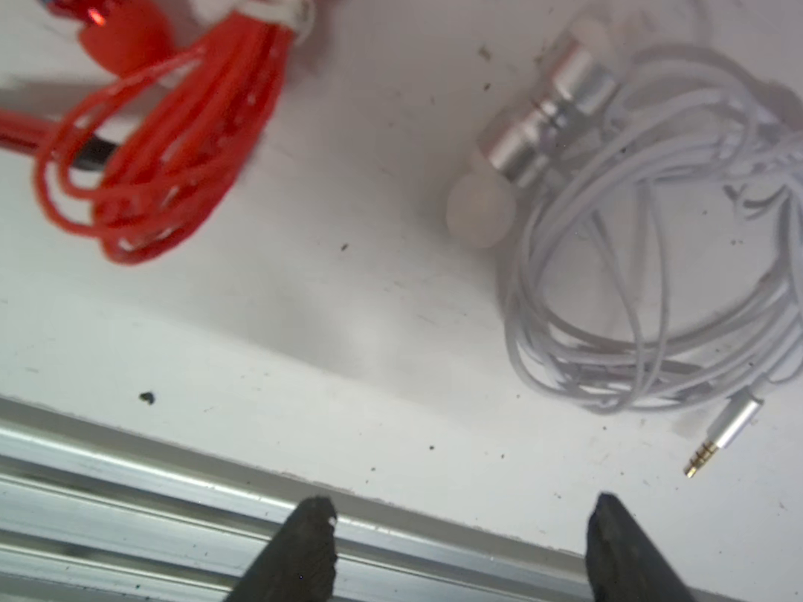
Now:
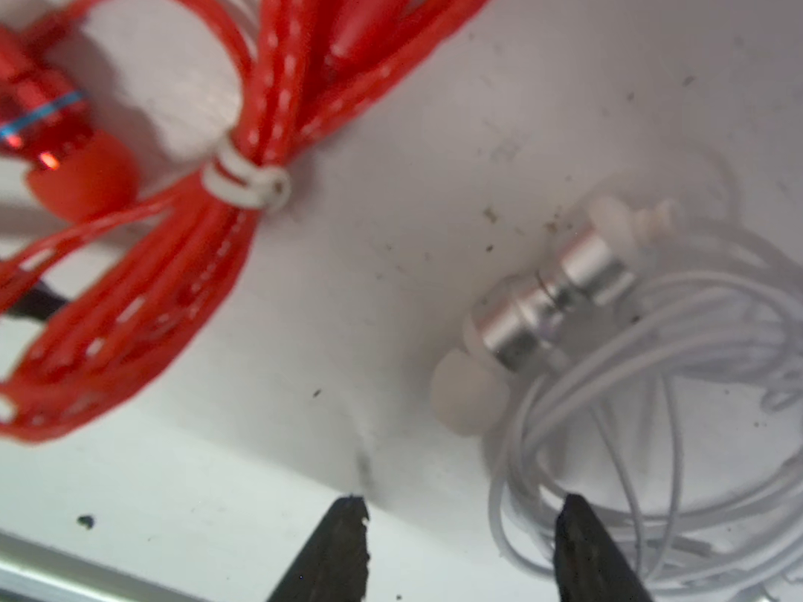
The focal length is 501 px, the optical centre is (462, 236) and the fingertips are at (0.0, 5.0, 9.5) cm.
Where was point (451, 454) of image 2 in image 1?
[468, 295]
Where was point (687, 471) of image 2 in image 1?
[673, 292]
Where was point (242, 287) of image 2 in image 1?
[277, 119]
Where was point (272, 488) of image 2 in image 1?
[311, 349]
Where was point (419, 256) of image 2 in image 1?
[425, 101]
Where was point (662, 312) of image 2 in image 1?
[641, 118]
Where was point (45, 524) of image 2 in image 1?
[111, 404]
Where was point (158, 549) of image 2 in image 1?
[214, 420]
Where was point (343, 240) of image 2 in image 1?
[356, 92]
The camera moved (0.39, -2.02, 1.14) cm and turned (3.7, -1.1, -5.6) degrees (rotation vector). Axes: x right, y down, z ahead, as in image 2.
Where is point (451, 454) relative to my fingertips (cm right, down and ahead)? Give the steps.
Same point in image 1: (468, 295)
Lens distortion: small
With the camera's turn undone = (468, 295) rotated by (-3.7, 1.1, 5.6) degrees = (470, 329)
Shift in y = 329 - 454 = -125 px
Pixels from centre = 329 - 236 = 93 px
Depth = (focal length * move down - pixels from centre * move ahead) / shift = (501 * (-2.02) - 93 * 1.14) / (-125) = (-1012.02 - 106.02) / (-125) = -1118.04 / (-125) = 8.9 cm
Right of the camera ~ -0.2 cm
Down from the camera ~ 3.6 cm
From the fingertips = (right, down, depth) - fingertips = (-0.2, 3.6, 8.9) - (0.0, 5.0, 9.5) = (-0.2, -1.4, -0.6) cm
Between the fingers? maybe
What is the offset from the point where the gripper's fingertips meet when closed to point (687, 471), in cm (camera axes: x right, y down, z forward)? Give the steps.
Same point in image 1: (673, 292)
Lens distortion: small, but non-square pixels can throw off triangulation
Estimated depth ~ 10.4 cm
Right of the camera ~ 4.7 cm
Down from the camera ~ 4.6 cm
From the fingertips = (right, down, depth) - fingertips = (4.7, 4.6, 10.4) - (0.0, 5.0, 9.5) = (4.7, -0.4, 0.9) cm
Between the fingers? maybe
